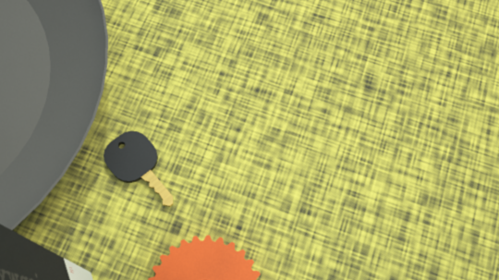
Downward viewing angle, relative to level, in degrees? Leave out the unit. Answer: 66
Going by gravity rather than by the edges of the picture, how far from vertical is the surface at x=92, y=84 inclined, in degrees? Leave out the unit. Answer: 56
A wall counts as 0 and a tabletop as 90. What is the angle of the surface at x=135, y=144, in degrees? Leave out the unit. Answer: 90
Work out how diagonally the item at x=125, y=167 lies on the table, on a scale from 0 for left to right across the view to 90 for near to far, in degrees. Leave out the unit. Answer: 48
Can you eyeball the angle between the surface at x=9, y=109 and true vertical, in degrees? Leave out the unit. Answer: 90
